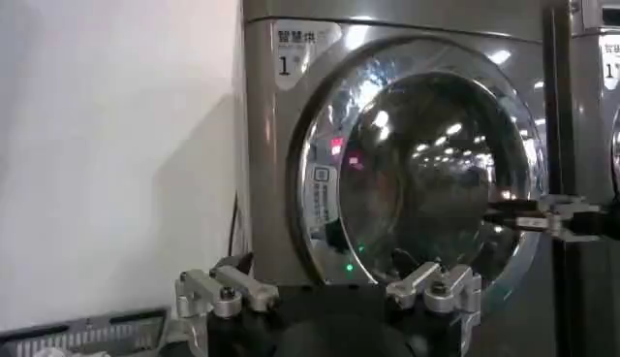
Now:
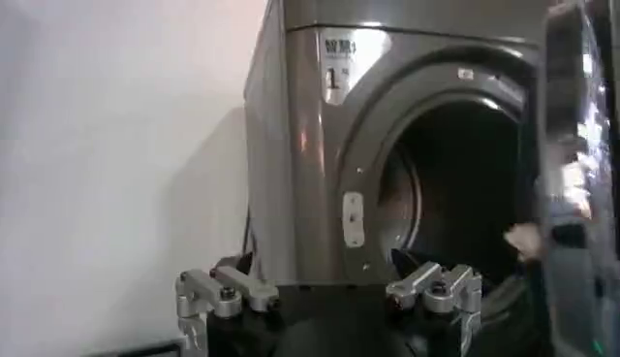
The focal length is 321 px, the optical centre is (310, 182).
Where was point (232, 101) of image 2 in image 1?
[222, 88]
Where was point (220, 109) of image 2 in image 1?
[210, 96]
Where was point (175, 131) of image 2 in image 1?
[167, 117]
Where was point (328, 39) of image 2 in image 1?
[281, 30]
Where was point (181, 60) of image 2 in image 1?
[173, 50]
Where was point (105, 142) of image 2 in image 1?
[101, 127]
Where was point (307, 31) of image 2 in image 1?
[261, 23]
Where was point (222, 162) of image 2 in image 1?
[211, 147]
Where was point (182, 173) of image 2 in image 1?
[173, 156]
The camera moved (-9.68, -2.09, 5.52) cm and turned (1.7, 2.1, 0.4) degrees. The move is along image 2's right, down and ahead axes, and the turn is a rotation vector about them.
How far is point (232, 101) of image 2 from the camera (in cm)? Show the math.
Match in image 1: (222, 88)
Lens distortion: small
Without the rotation = (222, 88) rotated by (-1.7, -2.1, -0.4) degrees = (209, 98)
Shift in x = 209 - 232 = -23 px
Pixels from centre = 209 - 310 = -101 px
Depth = (focal length · move right - pixels from centre · move ahead) / shift = (321 · (-9.68) - (-101) · 5.52) / (-23) = (-3107.28 - (-557.52)) / (-23) = -2549.76 / (-23) = 110.9 cm
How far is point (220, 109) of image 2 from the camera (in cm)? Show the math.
Match in image 1: (210, 96)
Lens distortion: small
Without the rotation = (210, 96) rotated by (-1.7, -2.1, -0.4) degrees = (197, 106)
Shift in x = 197 - 220 = -23 px
Pixels from centre = 197 - 310 = -113 px
Depth = (focal length · move right - pixels from centre · move ahead) / shift = (321 · (-9.68) - (-113) · 5.52) / (-23) = (-3107.28 - (-623.76)) / (-23) = -2483.52 / (-23) = 108.0 cm
